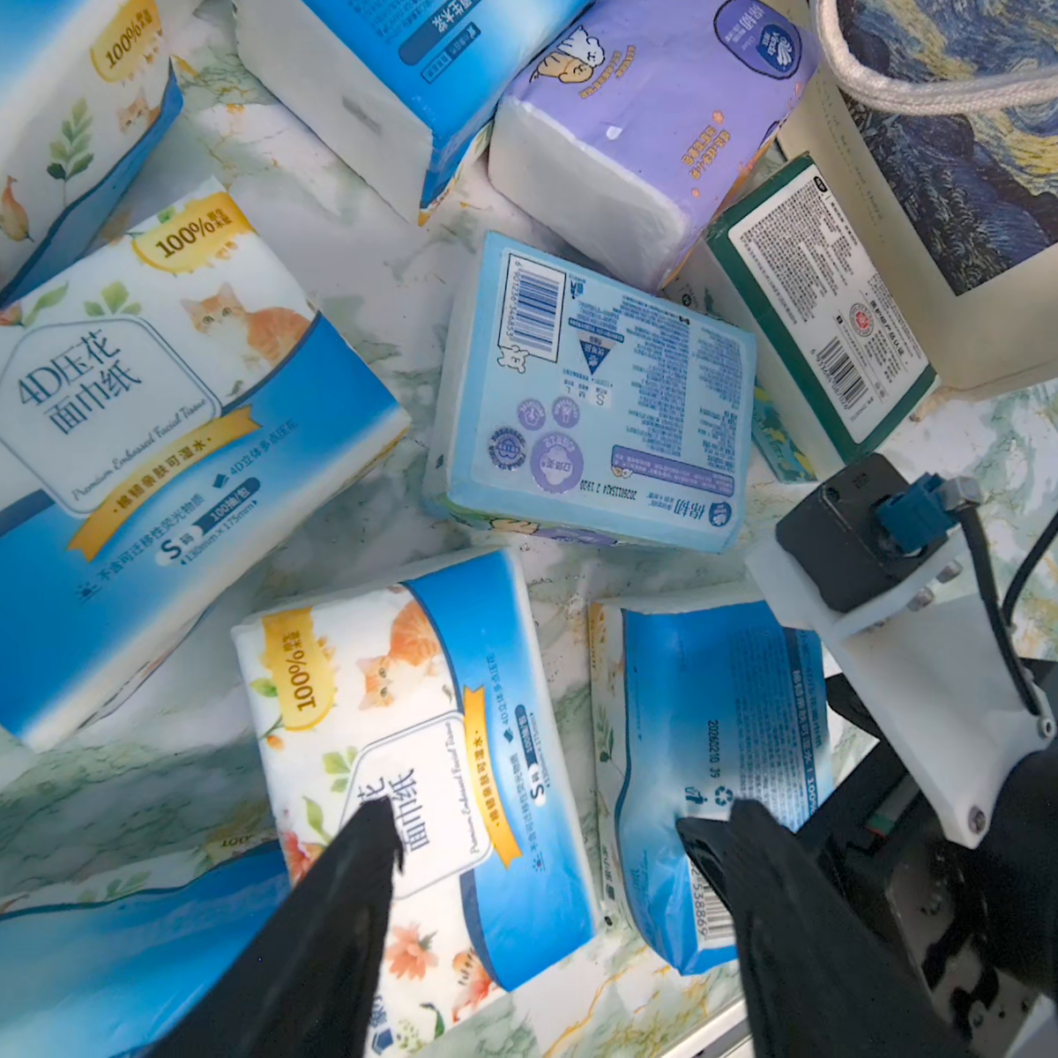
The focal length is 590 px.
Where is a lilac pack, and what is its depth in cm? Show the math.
Pixel: (642, 115)
Edge pixels: (558, 41), (743, 178)
Span in the image = √((743 - 558)² + (178 - 41)²) = 230 px
Physical span ≈ 9.6 cm
Depth = focal length × physical span / span in the image = 590 × 9.6 / 230 = 24.6 cm
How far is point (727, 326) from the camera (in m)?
0.279
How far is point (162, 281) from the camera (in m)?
0.167
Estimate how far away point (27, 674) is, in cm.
14.9
